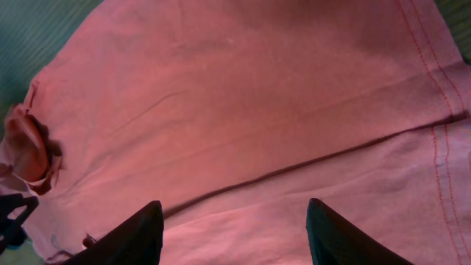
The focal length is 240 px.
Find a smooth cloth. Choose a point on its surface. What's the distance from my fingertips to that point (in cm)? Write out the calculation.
Where the fingertips would meet: pixel (232, 219), depth ≈ 9.5 cm
Smooth cloth: pixel (193, 95), depth ≈ 23.2 cm
Ahead = object depth − fingertip depth = 23.2 − 9.5 = 13.7 cm
Right of the fingertips ≈ -3.8 cm
Down from the fingertips ≈ -7.0 cm
Straight-line distance = √(ahead² + right² + down²) = √(13.7² + (-3.8)² + (-7.0)²) = 15.8 cm
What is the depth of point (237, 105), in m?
0.217
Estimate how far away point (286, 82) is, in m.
0.194
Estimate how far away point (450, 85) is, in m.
0.154
